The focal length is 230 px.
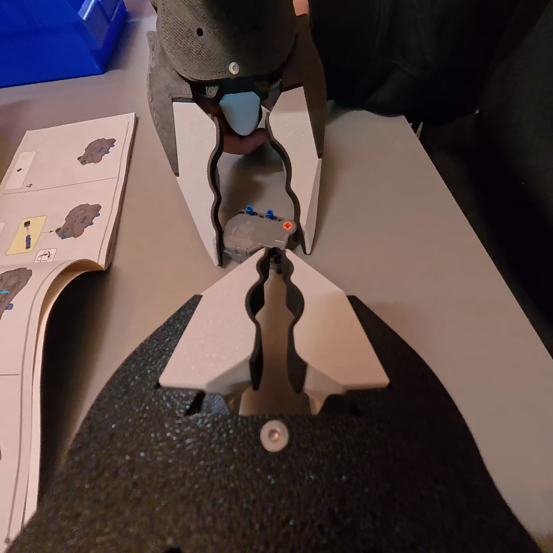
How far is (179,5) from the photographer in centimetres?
11.9

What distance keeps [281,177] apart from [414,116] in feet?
0.533

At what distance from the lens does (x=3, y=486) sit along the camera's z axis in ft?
0.405

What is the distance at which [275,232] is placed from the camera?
6.38 inches

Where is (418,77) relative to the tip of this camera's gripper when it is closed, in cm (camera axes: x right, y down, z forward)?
(12.9, -16.6, 5.8)

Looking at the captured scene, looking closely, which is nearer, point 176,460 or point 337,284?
point 176,460

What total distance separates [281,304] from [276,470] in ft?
0.399

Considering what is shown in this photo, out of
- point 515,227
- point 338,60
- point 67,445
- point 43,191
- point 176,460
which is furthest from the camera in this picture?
point 43,191

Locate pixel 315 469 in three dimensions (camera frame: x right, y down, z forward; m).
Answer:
(0.008, 0.038, 0.045)

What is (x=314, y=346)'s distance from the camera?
0.075m

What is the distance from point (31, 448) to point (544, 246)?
1.105 ft

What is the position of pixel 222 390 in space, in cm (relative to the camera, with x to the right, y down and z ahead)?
(-1.5, 3.2, 6.5)

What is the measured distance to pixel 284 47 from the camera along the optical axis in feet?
0.418

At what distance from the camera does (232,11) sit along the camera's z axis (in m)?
0.121

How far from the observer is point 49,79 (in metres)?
0.307

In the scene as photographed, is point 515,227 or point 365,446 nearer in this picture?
point 365,446

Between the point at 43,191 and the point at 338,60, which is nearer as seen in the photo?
the point at 338,60

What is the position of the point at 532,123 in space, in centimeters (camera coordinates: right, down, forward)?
(17.4, -10.5, 15.8)

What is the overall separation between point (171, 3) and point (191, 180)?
8.4 centimetres

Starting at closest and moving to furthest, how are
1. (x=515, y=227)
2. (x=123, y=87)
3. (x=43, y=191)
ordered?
(x=515, y=227) → (x=43, y=191) → (x=123, y=87)

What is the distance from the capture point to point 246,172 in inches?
8.65

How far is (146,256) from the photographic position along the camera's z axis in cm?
18.9

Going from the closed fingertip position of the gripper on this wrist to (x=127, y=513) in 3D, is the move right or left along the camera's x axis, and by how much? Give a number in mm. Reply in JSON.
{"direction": "left", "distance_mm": 26}

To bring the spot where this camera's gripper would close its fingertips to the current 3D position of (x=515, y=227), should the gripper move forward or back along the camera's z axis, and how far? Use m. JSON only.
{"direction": "forward", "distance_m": 0.021}

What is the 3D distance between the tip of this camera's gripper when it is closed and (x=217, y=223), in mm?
48

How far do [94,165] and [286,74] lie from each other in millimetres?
214

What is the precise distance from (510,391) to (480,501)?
135 millimetres
